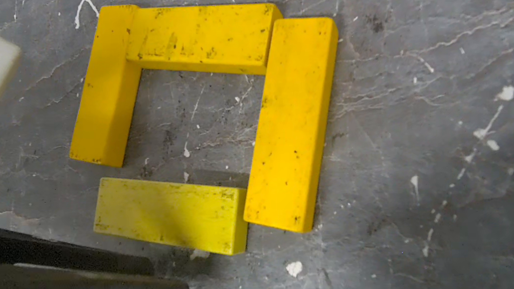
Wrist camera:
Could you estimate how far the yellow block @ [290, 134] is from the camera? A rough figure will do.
15 cm
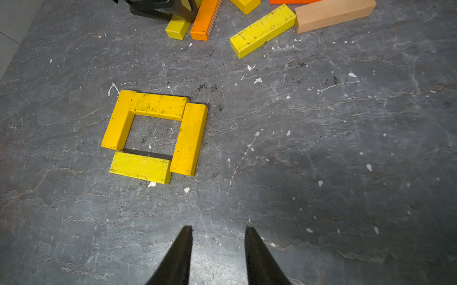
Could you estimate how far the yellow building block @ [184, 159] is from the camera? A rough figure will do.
20 cm
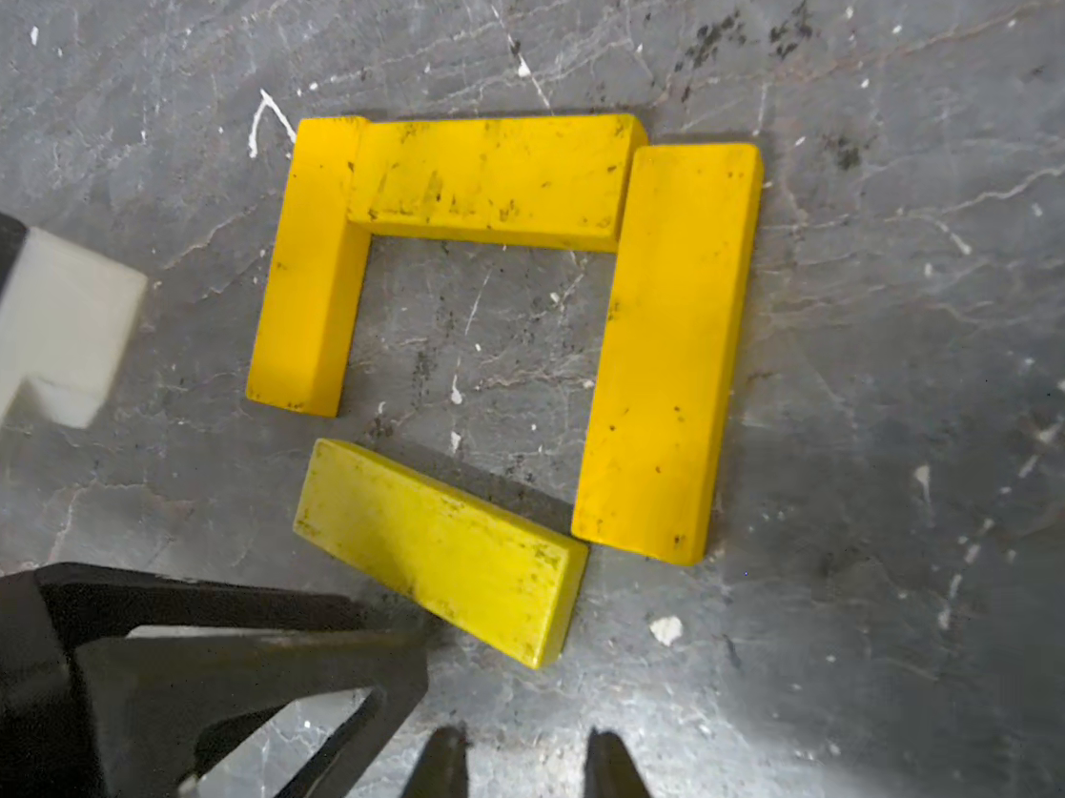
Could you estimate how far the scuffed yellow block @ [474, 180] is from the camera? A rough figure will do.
18 cm
